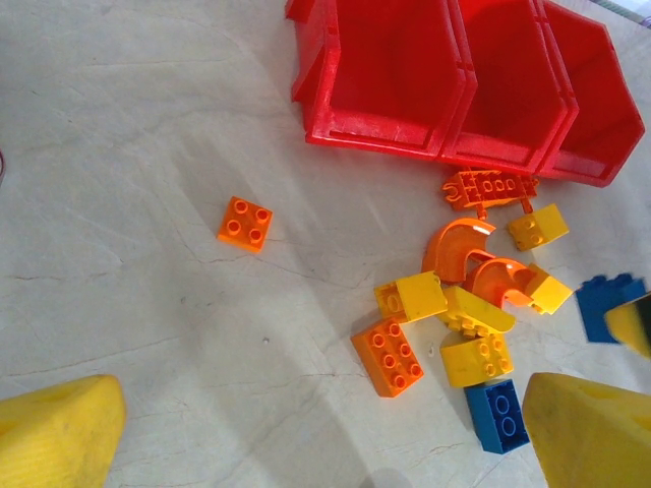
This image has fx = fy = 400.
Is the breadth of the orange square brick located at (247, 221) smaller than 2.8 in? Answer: yes
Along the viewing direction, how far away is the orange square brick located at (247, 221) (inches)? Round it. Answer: It's roughly 11 in from the lens.
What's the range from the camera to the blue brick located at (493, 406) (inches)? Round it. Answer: I'd estimate 12 in.
